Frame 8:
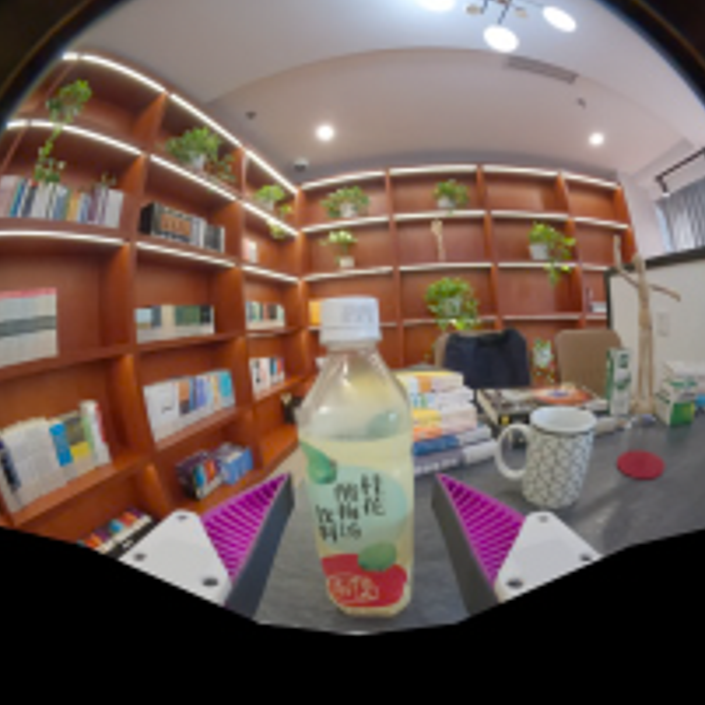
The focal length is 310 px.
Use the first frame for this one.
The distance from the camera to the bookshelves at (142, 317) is 120 cm.
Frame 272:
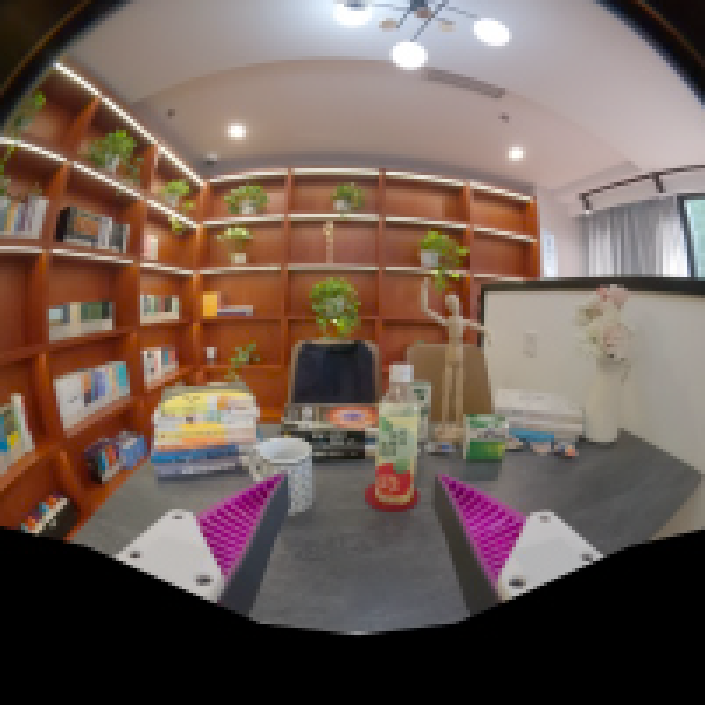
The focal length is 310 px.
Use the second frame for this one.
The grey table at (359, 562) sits 30 cm from the camera.
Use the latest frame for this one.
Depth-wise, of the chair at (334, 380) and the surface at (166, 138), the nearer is the chair at (334, 380).
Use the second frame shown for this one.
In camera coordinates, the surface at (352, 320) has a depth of 245 cm.
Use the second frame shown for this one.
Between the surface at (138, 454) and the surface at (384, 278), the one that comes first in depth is the surface at (138, 454).
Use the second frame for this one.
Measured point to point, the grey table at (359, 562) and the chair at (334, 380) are 95 cm apart.
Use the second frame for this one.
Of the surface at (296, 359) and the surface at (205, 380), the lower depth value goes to the surface at (296, 359).
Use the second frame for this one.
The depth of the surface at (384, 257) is 252 cm.
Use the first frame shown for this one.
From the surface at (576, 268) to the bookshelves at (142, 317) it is 308 cm.
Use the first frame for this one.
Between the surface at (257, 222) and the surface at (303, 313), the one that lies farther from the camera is the surface at (303, 313).
